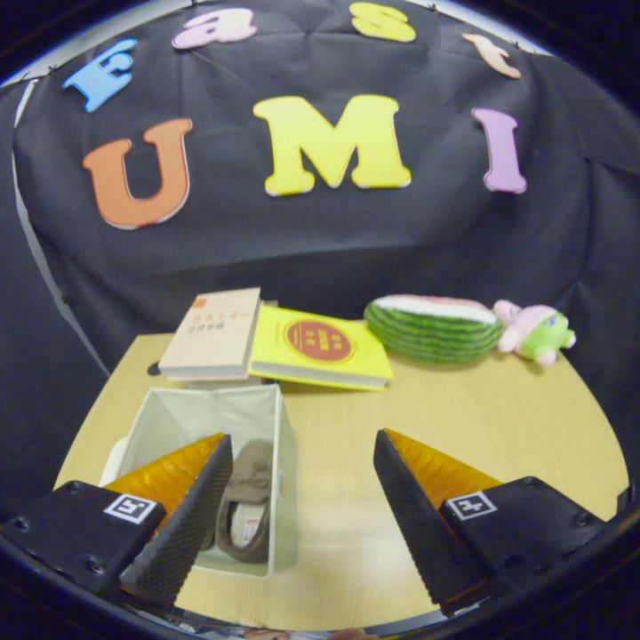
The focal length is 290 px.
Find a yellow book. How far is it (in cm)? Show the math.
Position in the image: (316, 349)
Endpoints: (253, 339), (387, 361)
Size in pixels = √((387 − 253)² + (361 − 339)²) = 136 px
Physical size ≈ 26.8 cm
Distance = focal length × physical size / size in pixels = 290 × 26.8 / 136 = 57.1 cm
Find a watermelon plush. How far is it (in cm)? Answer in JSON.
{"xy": [436, 330], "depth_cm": 51.2}
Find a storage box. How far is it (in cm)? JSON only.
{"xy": [182, 414], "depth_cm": 39.9}
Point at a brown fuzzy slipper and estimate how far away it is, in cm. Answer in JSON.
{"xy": [242, 518], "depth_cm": 33.9}
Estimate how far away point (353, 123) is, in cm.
51.4
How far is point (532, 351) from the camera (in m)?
0.50
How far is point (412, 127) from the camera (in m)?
0.51
